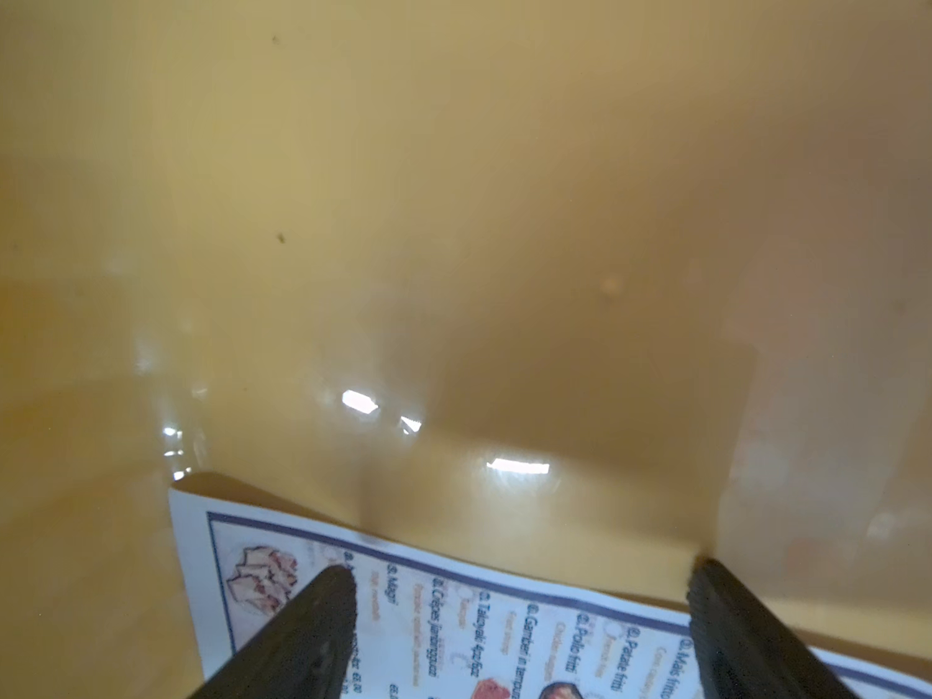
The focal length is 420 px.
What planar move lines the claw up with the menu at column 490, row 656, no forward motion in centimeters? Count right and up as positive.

-0.9, -2.7

